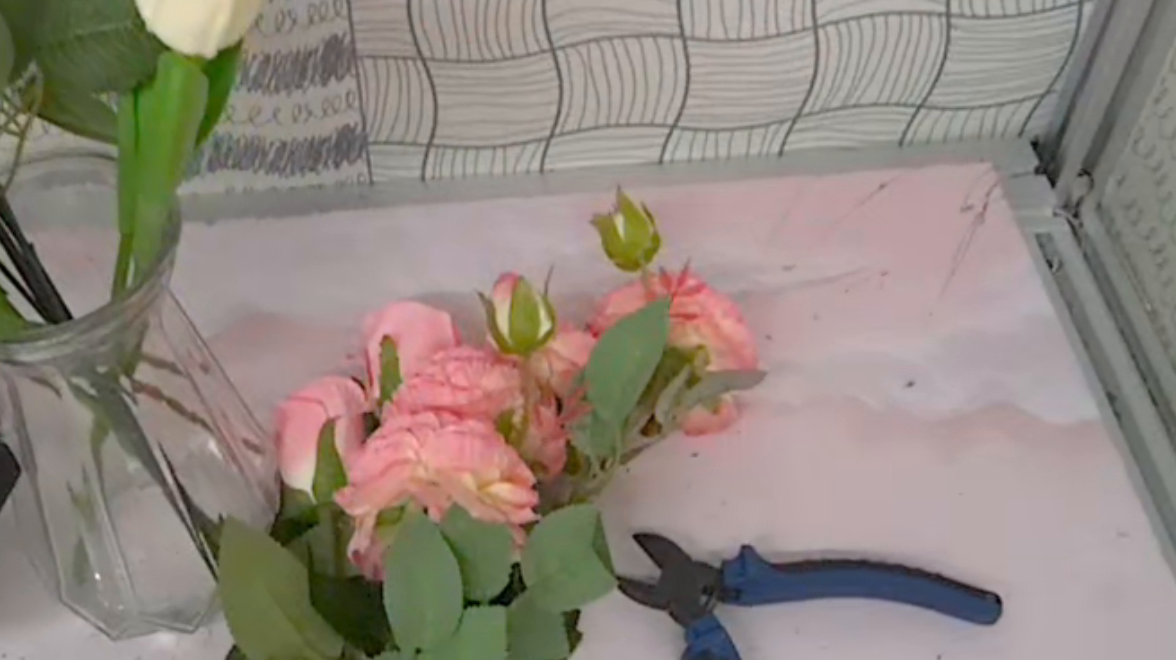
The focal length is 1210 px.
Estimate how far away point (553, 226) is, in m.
0.650
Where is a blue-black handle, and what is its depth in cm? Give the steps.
Location: (762, 580)
Edges: (720, 573), (1001, 598)
Apparent size = sqrt((1001 - 720)**2 + (598 - 573)**2) = 282 px
Actual size ~ 11.2 cm
Distance from the camera = focal length * actual size / apparent size = 1210 * 11.2 / 282 = 48.1 cm
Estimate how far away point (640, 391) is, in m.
0.506
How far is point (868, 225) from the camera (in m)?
0.633
